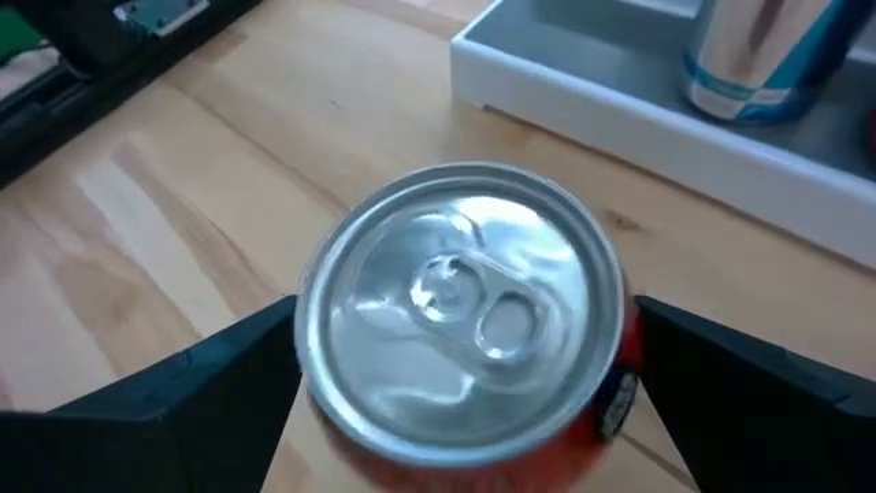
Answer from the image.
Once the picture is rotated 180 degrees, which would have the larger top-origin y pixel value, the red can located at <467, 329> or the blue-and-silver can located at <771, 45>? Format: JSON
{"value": "the blue-and-silver can"}
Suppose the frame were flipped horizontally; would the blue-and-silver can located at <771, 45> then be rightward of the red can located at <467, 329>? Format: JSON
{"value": "no"}
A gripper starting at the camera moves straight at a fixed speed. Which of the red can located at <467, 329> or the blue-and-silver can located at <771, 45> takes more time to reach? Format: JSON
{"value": "the blue-and-silver can"}
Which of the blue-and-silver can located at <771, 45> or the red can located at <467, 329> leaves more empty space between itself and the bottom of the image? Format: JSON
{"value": "the blue-and-silver can"}
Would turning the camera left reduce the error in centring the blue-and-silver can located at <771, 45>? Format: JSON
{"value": "no"}
